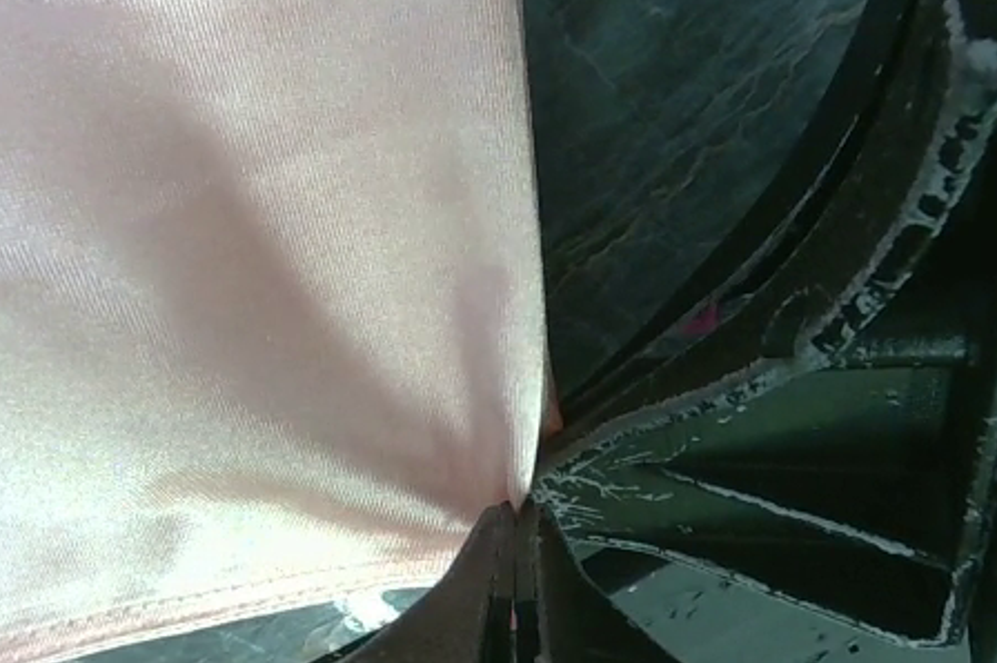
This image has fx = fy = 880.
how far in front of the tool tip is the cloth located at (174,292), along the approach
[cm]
1.9 cm
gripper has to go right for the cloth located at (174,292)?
no
